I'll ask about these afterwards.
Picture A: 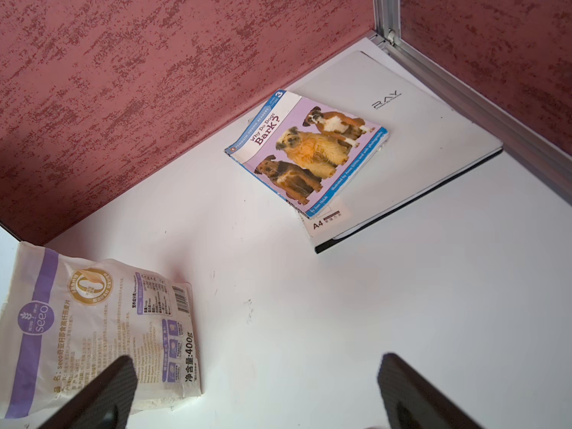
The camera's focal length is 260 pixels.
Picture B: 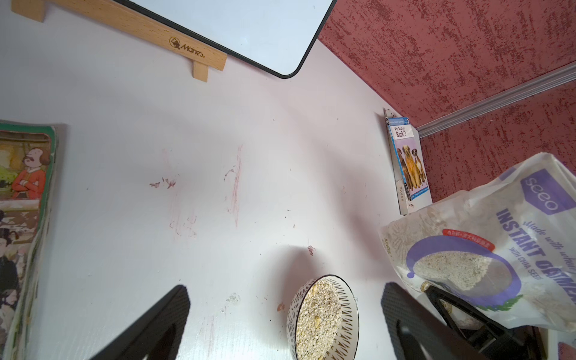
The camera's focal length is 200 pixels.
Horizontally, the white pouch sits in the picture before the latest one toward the left.
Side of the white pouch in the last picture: right.
